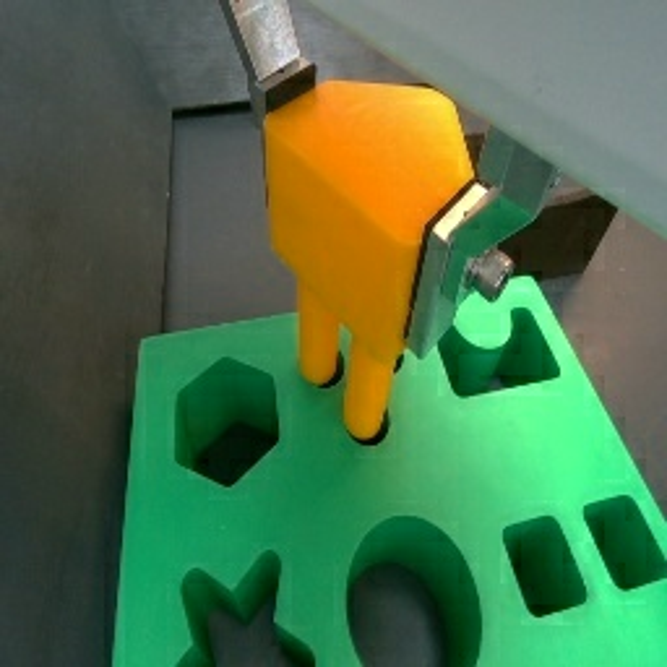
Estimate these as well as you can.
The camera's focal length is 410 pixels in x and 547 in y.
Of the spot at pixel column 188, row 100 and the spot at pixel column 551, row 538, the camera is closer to the spot at pixel column 551, row 538.
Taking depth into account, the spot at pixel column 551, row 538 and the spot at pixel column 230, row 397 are 16.6 centimetres apart.
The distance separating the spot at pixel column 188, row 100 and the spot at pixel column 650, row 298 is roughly 42.7 centimetres.
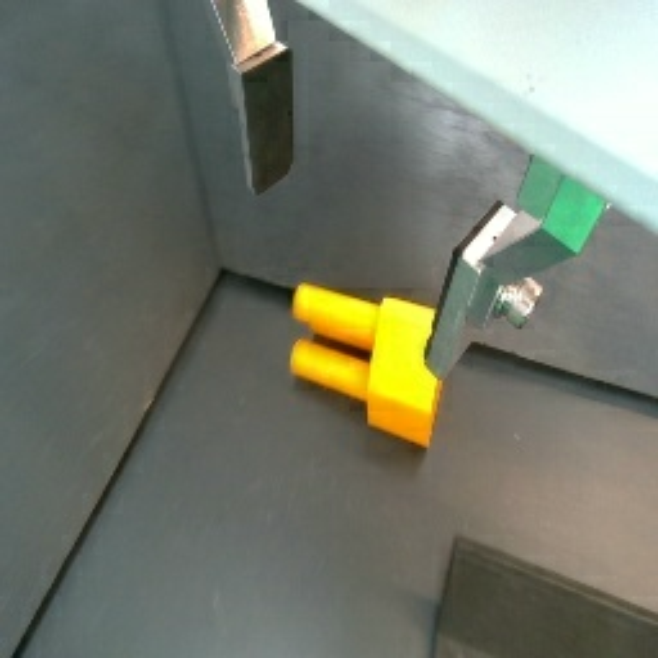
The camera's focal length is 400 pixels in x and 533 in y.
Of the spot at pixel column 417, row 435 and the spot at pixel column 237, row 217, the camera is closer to the spot at pixel column 417, row 435.
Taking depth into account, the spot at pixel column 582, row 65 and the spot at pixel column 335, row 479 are 22.3 centimetres apart.
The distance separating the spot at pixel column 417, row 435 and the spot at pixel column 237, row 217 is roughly 19.3 centimetres.
